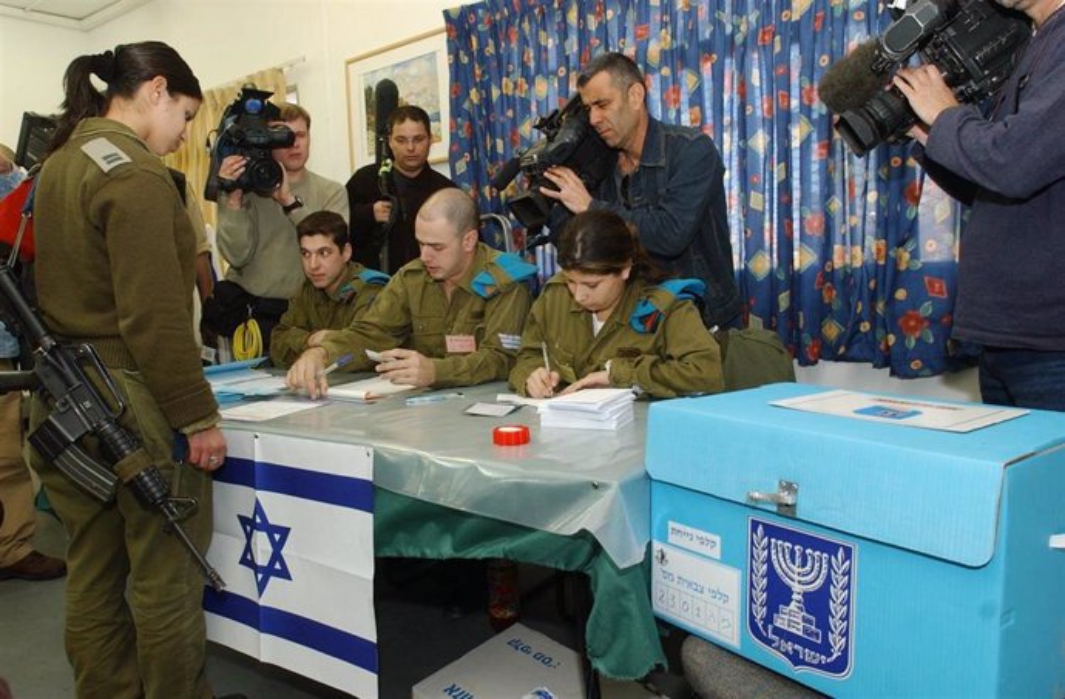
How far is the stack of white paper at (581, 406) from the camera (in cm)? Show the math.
Edges: (537, 409), (633, 408)
True size ≈ 17.0 cm
Size in pixels = √((633 − 537)² + (409 − 408)²) = 96 px
Focal length ≈ 760 px
Distance from the camera = focal length × true size ÷ size in pixels = 760 × 17.0 ÷ 96 = 134.6 cm
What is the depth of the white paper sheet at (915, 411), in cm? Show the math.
Edges: (777, 400), (1001, 423)
True size ≈ 28.2 cm
Size in pixels = √((1001 − 777)² + (423 − 400)²) = 225 px
Distance from the camera = focal length × true size ÷ size in pixels = 760 × 28.2 ÷ 225 = 95.3 cm
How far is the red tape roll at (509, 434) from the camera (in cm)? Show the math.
Edges: (492, 436), (530, 436)
True size ≈ 6.3 cm
Size in pixels = 530 − 492 = 38 px
Distance from the camera = focal length × true size ÷ size in pixels = 760 × 6.3 ÷ 38 = 126.0 cm
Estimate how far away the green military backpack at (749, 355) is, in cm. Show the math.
Edges: (722, 367), (792, 356)
True size ≈ 16.9 cm
Size in pixels = √((792 − 722)² + (367 − 356)²) = 71 px
Distance from the camera = focal length × true size ÷ size in pixels = 760 × 16.9 ÷ 71 = 180.9 cm
